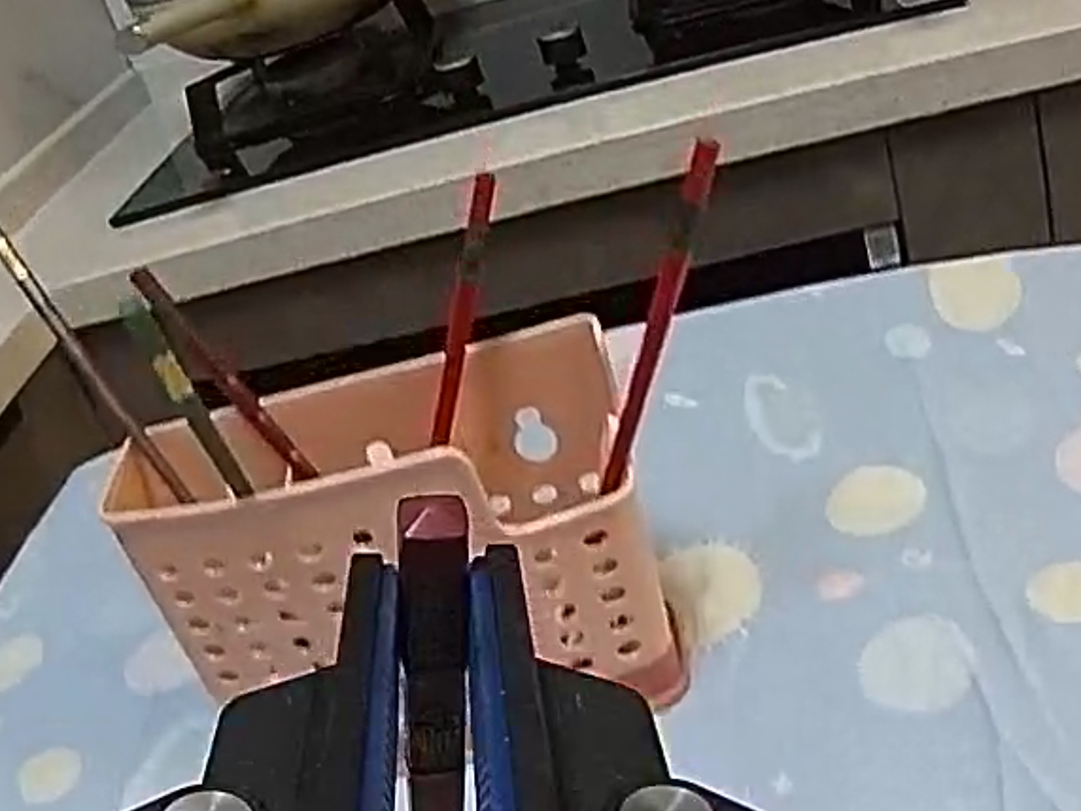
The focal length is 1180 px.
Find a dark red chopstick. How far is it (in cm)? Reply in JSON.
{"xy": [707, 154], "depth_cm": 36.4}
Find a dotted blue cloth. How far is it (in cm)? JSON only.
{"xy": [1012, 588], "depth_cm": 41.6}
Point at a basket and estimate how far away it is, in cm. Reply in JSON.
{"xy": [244, 581], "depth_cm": 40.6}
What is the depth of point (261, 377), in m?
0.969
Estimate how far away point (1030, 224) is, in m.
0.815
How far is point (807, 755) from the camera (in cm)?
38.5
